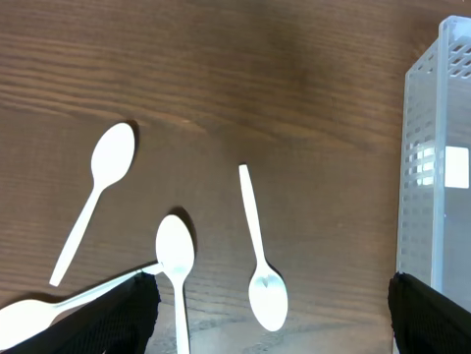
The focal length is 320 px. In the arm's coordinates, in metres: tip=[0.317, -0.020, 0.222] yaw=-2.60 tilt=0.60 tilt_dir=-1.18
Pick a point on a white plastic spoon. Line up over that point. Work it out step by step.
White plastic spoon: at (25, 319)
Going straight down, the gripper lands at: (244, 242)
Gap right in the image ≈ -0.203 m
Gap up in the image ≈ -0.072 m
Image right, in the arm's axes = (cos(yaw), sin(yaw)) = (cos(-2.60), sin(-2.60)) = (-0.857, -0.516)
Image up, in the arm's axes = (-sin(yaw), cos(yaw)) = (0.516, -0.857)
Move = gap right · image right + gap up · image up = -0.203 · (-0.857, -0.516) + (-0.072) · (0.516, -0.857) = (0.137, 0.166) m
Target = tip + move = (0.317, -0.020) + (0.137, 0.166) = (0.454, 0.146) m
Distance to move = √(0.137² + 0.166²) = 0.215 m
Lined up already (within 0.02 m)? 0.215 ≥ 0.02, so no
